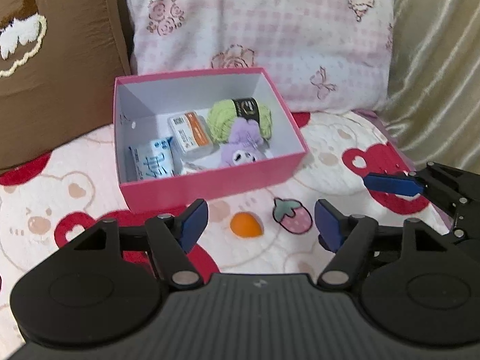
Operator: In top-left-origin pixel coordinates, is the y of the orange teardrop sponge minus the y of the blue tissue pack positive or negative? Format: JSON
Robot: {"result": "positive"}
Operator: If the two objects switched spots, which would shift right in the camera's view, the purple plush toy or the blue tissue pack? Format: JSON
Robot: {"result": "the blue tissue pack"}
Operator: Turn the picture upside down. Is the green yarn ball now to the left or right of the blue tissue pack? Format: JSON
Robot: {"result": "left"}
